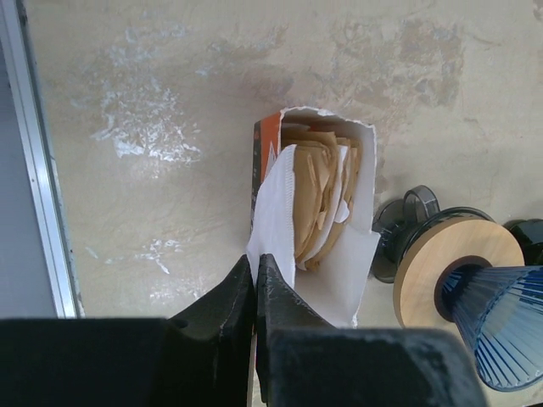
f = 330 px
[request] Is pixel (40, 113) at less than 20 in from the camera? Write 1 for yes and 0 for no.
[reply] 1
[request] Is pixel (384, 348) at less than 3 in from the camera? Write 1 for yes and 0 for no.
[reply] 1
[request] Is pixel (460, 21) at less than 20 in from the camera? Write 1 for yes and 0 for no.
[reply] 1
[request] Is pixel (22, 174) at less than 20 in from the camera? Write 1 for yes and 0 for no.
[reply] 1
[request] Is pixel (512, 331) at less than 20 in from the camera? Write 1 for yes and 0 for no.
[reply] 1
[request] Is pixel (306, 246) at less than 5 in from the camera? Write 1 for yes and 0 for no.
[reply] 0
